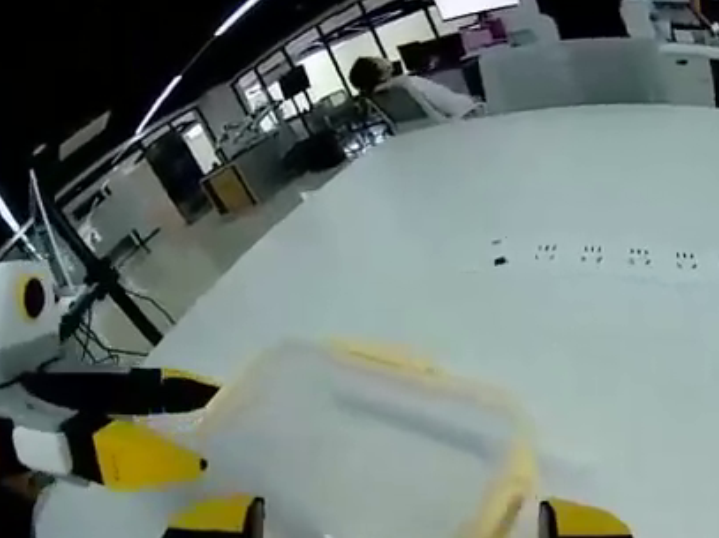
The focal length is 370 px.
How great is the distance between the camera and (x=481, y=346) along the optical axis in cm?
25.3

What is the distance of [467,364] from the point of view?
0.245 m

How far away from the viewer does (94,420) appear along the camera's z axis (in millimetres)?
132

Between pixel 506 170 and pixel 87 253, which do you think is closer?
pixel 506 170

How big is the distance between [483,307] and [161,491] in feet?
1.099

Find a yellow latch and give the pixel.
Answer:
[497,493]

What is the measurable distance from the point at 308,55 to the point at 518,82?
17.841ft

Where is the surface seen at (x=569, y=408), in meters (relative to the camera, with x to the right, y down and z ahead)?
(0.121, 0.078, 0.179)

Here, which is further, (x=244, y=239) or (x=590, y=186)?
(x=244, y=239)

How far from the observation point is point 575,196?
1.205 feet

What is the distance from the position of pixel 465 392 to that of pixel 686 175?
393 mm

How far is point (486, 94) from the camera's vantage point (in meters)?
0.808

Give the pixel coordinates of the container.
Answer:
(359, 463)

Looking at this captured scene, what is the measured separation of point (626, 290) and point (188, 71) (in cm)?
598.2

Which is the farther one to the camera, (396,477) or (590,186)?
(590,186)

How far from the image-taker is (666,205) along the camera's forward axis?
0.285 meters

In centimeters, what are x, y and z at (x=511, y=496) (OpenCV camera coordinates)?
(7.7, 11.5, 15.3)

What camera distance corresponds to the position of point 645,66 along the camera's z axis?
21.07 inches

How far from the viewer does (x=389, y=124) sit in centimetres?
211.1
